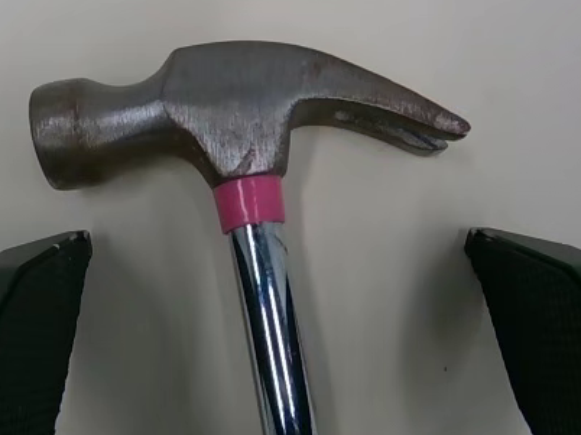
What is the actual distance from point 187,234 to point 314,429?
0.041m

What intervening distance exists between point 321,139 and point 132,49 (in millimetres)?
41

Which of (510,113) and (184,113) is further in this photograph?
(510,113)

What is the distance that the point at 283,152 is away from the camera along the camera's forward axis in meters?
0.097

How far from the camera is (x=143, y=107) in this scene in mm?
93

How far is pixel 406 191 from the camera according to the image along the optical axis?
11.2 centimetres

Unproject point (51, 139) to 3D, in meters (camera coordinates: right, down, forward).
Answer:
(-0.040, -0.013, 0.091)

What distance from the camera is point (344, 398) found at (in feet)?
0.347

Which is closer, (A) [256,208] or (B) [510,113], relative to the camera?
(A) [256,208]

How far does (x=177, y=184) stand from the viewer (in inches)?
4.26

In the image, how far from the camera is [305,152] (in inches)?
4.40

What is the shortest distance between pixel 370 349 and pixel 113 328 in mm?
48

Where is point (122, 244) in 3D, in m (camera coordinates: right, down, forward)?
(-0.032, 0.005, 0.105)

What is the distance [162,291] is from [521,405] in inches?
2.45

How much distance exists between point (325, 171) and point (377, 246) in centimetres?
1.7

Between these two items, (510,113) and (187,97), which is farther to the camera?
(510,113)

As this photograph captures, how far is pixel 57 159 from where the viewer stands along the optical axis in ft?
0.302

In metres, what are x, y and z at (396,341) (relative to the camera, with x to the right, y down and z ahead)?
(0.019, 0.023, 0.108)

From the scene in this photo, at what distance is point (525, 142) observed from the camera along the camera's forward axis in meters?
0.115

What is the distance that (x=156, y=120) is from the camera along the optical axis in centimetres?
9.3

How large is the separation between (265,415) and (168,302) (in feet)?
0.093
